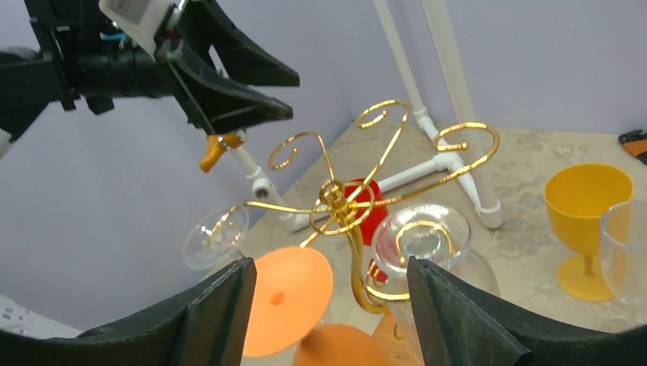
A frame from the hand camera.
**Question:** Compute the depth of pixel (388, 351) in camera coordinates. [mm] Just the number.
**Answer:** 501

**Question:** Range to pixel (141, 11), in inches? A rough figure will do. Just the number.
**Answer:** 11

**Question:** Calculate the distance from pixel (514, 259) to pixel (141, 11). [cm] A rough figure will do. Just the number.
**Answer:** 56

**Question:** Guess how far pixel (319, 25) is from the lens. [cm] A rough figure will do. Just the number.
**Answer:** 93

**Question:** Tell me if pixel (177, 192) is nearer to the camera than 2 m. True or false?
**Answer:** true

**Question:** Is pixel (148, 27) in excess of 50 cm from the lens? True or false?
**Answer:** false

